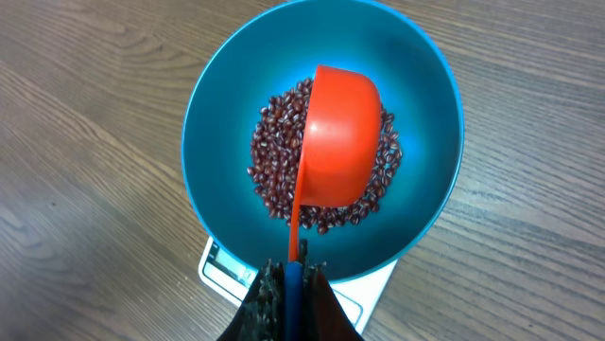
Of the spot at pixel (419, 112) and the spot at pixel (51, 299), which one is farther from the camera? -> the spot at pixel (51, 299)
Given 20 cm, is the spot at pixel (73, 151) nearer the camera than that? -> no
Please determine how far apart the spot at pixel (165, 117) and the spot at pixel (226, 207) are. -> ~18.0 cm
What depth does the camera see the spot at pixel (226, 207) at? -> ~21.2 cm
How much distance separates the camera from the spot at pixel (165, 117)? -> ~33.8 cm
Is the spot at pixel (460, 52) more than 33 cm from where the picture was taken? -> no
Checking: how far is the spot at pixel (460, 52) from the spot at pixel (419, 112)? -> ~9.5 cm
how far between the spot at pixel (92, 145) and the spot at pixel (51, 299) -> ~18.9 cm
